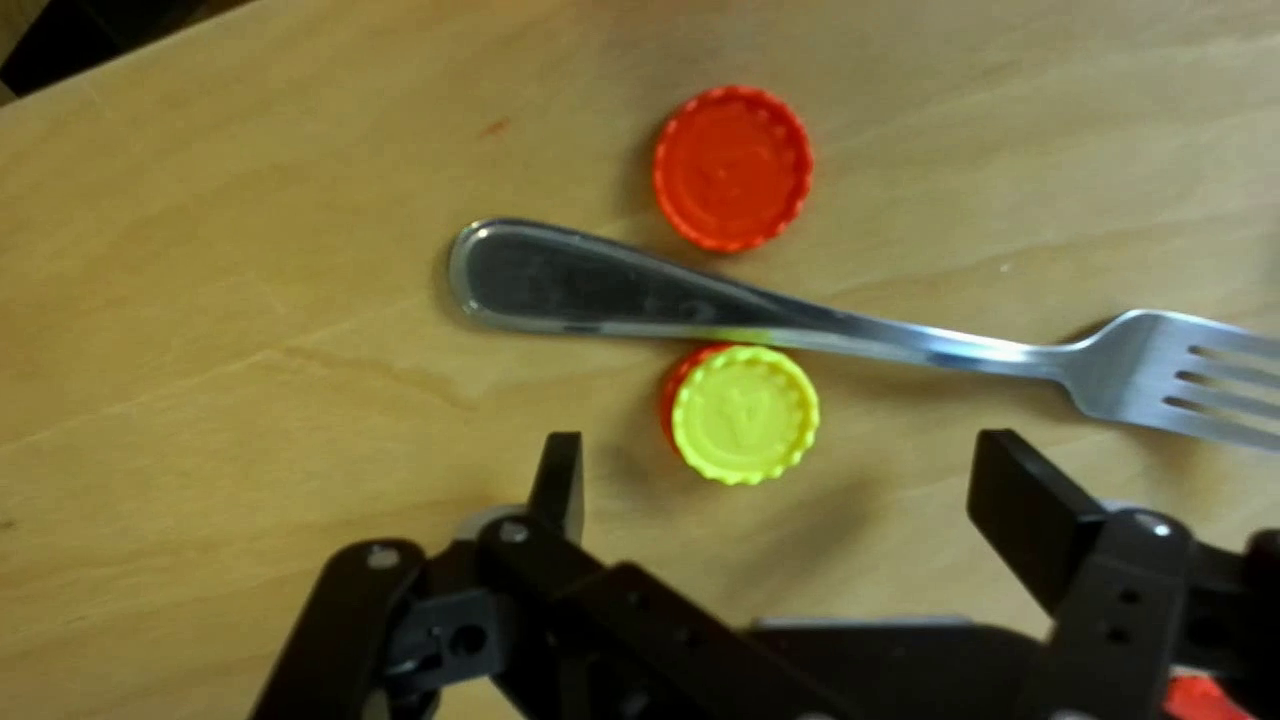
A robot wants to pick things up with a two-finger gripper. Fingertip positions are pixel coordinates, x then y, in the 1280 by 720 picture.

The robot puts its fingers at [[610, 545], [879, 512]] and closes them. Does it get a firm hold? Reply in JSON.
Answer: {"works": false, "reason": "misses"}

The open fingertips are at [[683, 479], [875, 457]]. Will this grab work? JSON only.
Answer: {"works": false, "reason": "slips"}

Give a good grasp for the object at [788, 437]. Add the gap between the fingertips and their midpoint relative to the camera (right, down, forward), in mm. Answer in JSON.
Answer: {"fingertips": [[621, 444], [861, 377]], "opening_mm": 56, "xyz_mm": [21, 10, 164]}

